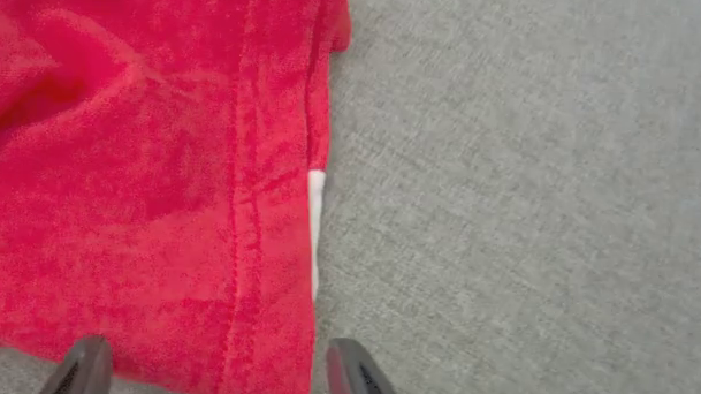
**i need the depth for the stitched leg hem at 238,249
A) 0.130 m
B) 0.061 m**
A

**Compute the depth difference, the point at 450,216 minus the point at 91,222.
A) 0.047 m
B) 0.030 m**
A

**I want to know how far the stitched leg hem at 238,249 is from the point at 486,207.
A) 0.077 m
B) 0.046 m**
A

**the point at 520,126 or the point at 218,304 nearer to camera
A) the point at 218,304
B) the point at 520,126**
A

**Tell me the distance from the viewpoint to the point at 486,207.
A) 0.339 m
B) 0.090 m
C) 0.175 m**
C

**depth of the point at 690,304
A) 0.182 m
B) 0.125 m**
A

**From the camera, how far is the point at 551,341?
A) 0.608 m
B) 0.161 m
C) 0.313 m**
B

